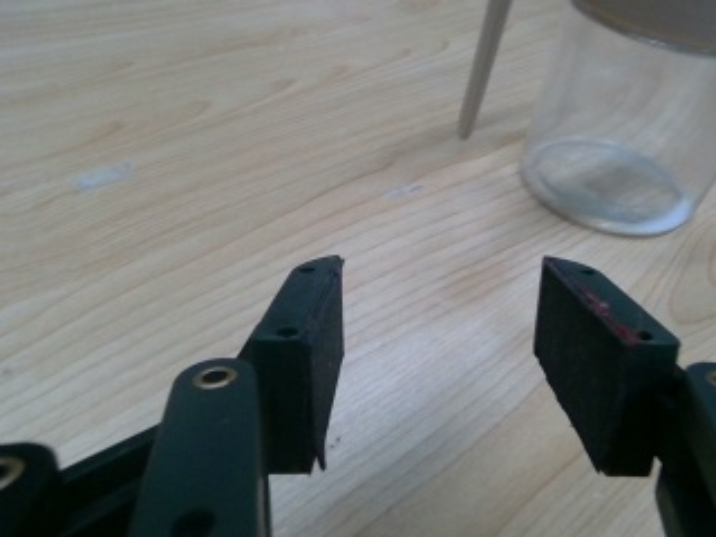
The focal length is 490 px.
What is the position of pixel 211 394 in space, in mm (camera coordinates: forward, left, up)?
(65, 19, -17)

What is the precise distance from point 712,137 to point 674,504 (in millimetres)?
149

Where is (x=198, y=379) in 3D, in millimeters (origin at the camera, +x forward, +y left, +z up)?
(69, 22, -15)

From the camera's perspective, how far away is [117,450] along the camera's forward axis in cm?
6.5

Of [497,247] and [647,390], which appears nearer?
[647,390]

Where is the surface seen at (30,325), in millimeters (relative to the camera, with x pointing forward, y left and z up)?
(157, 101, -18)

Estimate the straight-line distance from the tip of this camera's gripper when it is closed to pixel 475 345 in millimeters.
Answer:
49

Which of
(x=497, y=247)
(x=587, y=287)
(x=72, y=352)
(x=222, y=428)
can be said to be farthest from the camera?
(x=497, y=247)

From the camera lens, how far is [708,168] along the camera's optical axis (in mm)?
170

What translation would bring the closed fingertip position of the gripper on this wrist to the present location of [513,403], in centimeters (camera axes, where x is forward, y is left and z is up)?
(2.7, -2.8, -3.2)

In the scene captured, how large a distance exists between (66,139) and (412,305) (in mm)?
177

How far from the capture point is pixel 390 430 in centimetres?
13.4

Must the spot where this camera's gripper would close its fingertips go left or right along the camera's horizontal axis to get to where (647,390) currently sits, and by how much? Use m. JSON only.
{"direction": "right", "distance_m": 0.025}

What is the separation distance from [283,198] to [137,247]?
0.057 metres

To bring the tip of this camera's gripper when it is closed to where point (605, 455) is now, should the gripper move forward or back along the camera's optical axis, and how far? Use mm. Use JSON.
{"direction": "back", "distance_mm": 38}

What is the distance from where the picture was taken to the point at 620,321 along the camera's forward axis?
0.074 metres

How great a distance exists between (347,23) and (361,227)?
0.685 feet

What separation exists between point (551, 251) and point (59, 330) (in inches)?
6.76

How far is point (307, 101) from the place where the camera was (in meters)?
0.259

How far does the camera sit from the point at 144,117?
0.242 m

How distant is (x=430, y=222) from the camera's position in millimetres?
195

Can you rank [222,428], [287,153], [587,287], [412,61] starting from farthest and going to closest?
[412,61]
[287,153]
[587,287]
[222,428]

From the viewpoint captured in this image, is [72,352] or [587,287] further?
[72,352]

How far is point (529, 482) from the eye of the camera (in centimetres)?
12.4

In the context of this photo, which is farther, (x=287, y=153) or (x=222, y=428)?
(x=287, y=153)

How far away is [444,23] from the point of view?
0.343m

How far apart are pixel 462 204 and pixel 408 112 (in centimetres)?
7.7
